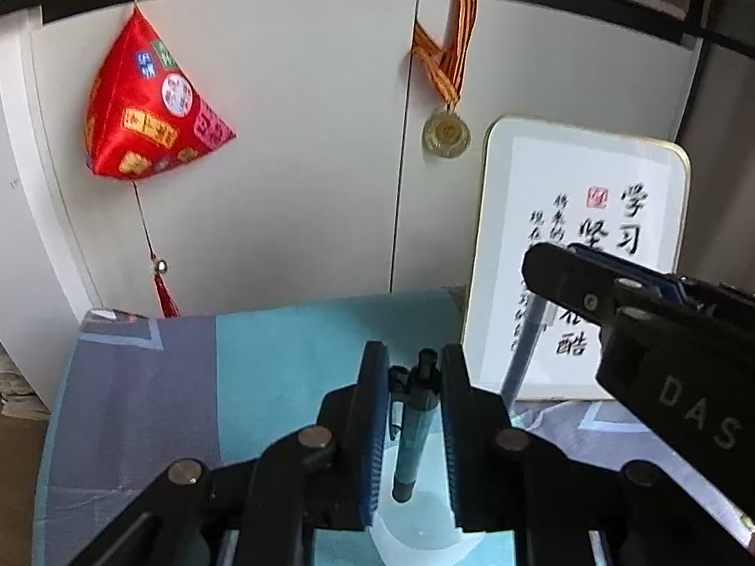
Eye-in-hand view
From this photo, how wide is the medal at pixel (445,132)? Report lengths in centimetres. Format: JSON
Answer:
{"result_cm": 6.9}
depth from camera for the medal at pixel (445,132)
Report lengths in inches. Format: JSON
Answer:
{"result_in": 22.4}
